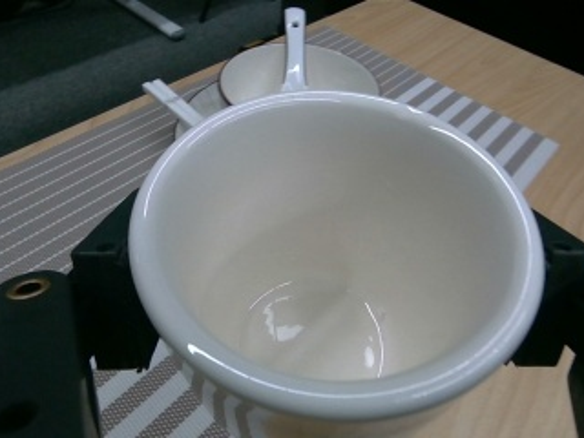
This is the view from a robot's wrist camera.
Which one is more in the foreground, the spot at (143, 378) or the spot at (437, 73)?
the spot at (143, 378)
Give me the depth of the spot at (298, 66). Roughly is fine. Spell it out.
three hundred twelve millimetres
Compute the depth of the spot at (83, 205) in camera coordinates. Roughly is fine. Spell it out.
two hundred ninety-three millimetres
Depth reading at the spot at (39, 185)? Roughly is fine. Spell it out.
three hundred one millimetres
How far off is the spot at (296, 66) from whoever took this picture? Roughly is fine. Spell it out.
three hundred twelve millimetres
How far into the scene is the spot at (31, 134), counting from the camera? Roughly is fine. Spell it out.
one thousand three hundred nineteen millimetres
